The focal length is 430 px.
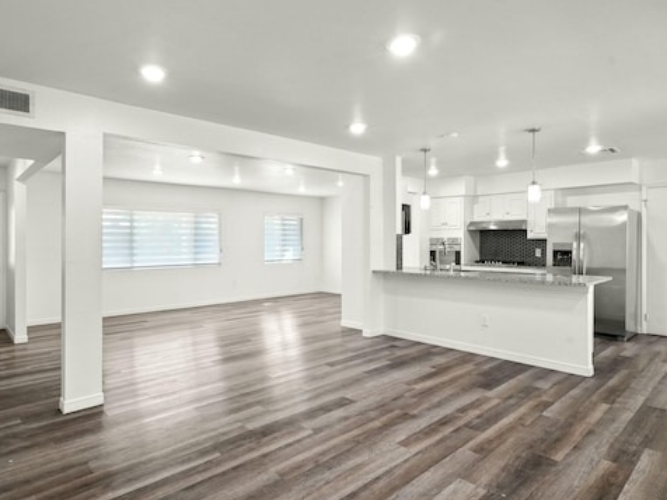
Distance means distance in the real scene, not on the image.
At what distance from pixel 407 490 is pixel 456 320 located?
3313mm

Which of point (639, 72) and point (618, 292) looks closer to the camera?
point (639, 72)

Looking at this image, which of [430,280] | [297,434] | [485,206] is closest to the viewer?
[297,434]

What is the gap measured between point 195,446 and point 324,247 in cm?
829

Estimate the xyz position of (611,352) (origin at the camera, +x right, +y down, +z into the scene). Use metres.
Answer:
(3.30, 1.22, 5.44)

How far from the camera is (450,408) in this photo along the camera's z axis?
3544 mm

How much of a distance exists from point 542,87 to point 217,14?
246 cm

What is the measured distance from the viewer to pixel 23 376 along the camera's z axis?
410cm

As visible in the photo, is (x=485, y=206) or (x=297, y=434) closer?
(x=297, y=434)

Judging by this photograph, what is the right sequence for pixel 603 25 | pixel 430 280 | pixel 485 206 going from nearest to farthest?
1. pixel 603 25
2. pixel 430 280
3. pixel 485 206

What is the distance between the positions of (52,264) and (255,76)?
221 inches

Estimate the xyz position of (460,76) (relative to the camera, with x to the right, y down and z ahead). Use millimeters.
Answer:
(878, -1220, 3065)

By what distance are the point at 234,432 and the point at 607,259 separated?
18.5 feet

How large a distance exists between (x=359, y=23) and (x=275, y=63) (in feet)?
2.32

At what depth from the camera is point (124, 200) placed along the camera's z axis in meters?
7.44

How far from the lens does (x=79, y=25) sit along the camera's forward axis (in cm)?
217

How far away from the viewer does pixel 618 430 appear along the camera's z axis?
10.6ft

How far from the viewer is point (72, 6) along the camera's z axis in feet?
6.49

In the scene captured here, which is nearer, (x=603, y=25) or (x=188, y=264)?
(x=603, y=25)

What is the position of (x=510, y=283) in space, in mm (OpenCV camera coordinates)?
(1958, 372, 4968)

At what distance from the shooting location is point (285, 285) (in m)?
10.1

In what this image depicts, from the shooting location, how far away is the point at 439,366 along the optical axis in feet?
15.4

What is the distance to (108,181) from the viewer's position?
725 cm
